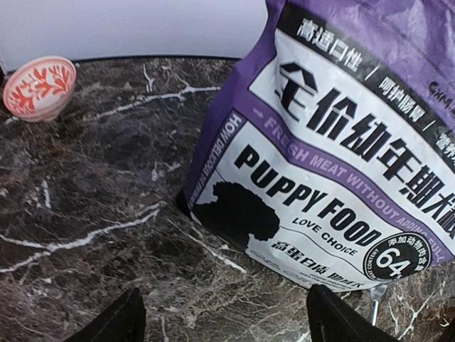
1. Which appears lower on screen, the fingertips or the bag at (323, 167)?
the fingertips
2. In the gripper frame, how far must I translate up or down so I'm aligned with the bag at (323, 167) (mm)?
up: 33 mm
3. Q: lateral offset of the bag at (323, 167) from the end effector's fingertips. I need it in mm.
right: 58 mm
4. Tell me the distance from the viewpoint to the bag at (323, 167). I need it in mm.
approximately 139 mm
